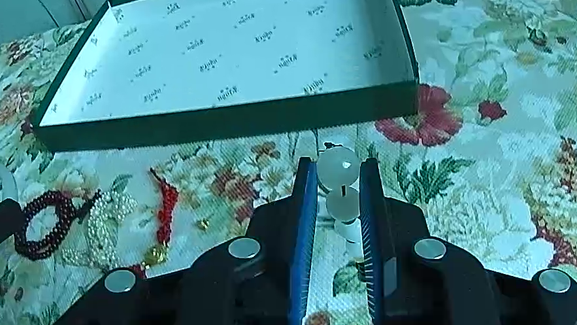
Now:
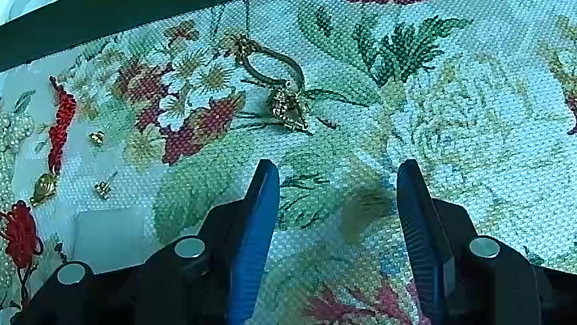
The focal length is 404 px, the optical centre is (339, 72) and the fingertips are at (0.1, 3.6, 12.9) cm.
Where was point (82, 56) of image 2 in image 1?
[177, 155]
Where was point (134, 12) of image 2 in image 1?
[222, 131]
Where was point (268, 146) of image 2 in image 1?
[336, 240]
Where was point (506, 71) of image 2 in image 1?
[493, 198]
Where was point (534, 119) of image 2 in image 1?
[509, 230]
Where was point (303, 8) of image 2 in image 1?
[358, 143]
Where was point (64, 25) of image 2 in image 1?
[158, 128]
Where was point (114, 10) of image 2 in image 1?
[209, 127]
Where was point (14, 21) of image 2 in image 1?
[111, 119]
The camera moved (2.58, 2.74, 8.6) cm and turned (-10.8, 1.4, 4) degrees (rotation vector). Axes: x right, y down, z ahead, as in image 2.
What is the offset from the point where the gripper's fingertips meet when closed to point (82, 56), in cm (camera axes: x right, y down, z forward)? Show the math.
Match in image 1: (177, 155)
Lens distortion: too large to triangulate
Depth by eye ≈ 20.6 cm
Right of the camera ≈ -15.4 cm
Down from the camera ≈ -0.9 cm
Offset = (right, down, depth) - fingertips = (-15.4, -0.9, 20.6) - (0.1, 3.6, 12.9) = (-15.5, -4.5, 7.7) cm
Between the fingers? no
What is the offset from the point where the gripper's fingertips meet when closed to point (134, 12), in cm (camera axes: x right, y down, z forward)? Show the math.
Match in image 1: (222, 131)
Lens distortion: too large to triangulate
Depth by eye ≈ 20.1 cm
Right of the camera ≈ -11.4 cm
Down from the camera ≈ -3.3 cm
Offset = (right, down, depth) - fingertips = (-11.4, -3.3, 20.1) - (0.1, 3.6, 12.9) = (-11.5, -6.9, 7.2) cm
Between the fingers? no
